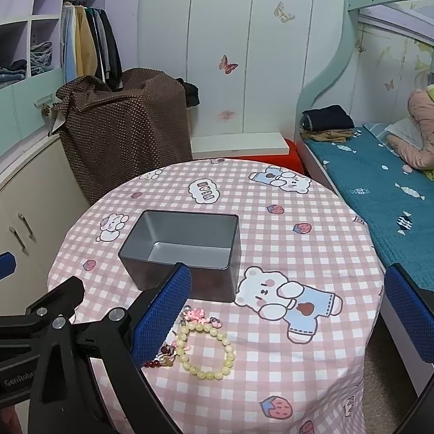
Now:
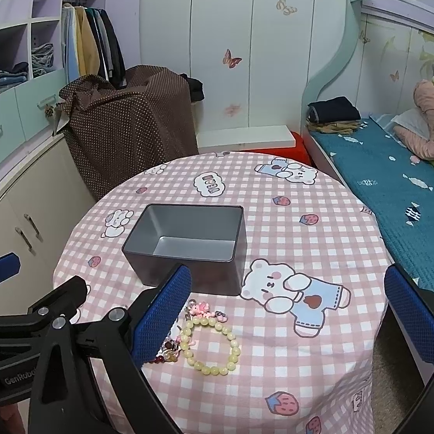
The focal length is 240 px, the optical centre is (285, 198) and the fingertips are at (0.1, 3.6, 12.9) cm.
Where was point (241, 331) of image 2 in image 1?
[236, 337]
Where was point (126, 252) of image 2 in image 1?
[122, 257]
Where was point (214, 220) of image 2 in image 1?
[209, 227]
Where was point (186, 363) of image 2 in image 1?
[182, 367]
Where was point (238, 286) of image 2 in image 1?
[232, 292]
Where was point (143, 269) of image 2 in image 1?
[139, 274]
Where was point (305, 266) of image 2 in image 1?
[298, 274]
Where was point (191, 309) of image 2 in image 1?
[186, 315]
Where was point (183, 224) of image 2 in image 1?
[178, 230]
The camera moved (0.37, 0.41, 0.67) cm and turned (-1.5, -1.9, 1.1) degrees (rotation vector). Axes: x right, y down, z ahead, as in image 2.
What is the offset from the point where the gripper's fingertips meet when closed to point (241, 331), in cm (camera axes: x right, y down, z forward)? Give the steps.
In image 1: (236, 337)
Lens distortion: too large to triangulate
Depth by eye ≈ 23.5 cm
Right of the camera ≈ -4.9 cm
Down from the camera ≈ 14.9 cm
From the fingertips = (right, down, depth) − fingertips = (-4.9, 14.9, 23.5) − (0.1, 3.6, 12.9) = (-5.0, 11.3, 10.6) cm
Between the fingers? no
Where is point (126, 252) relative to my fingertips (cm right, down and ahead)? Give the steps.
In image 1: (122, 257)
Lens distortion: too large to triangulate
Depth by eye ≈ 23.0 cm
Right of the camera ≈ -18.6 cm
Down from the camera ≈ 6.3 cm
From the fingertips = (right, down, depth) − fingertips = (-18.6, 6.3, 23.0) − (0.1, 3.6, 12.9) = (-18.7, 2.7, 10.1) cm
Between the fingers? no
